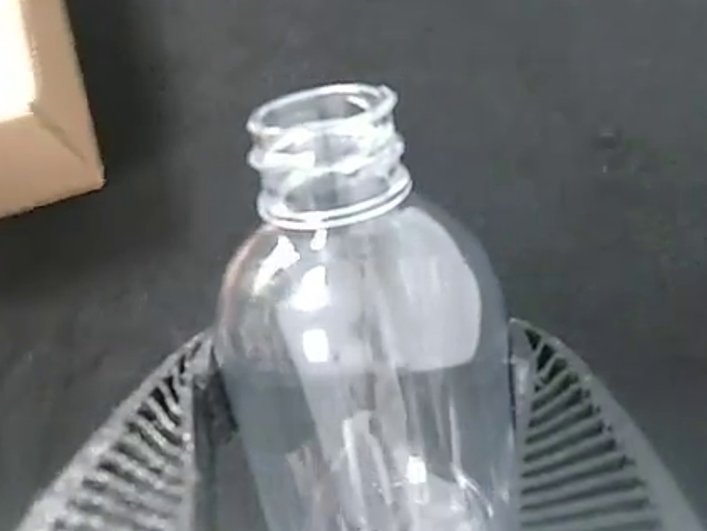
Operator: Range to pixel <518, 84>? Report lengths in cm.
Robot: 24.7 cm
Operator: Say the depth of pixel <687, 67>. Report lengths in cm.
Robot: 24.3 cm
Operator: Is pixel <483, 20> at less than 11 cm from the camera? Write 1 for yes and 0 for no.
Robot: 0
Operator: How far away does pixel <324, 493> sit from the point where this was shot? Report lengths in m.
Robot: 0.117 m
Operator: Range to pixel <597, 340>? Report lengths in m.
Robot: 0.222 m
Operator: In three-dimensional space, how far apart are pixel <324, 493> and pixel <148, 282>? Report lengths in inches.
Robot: 5.5 in
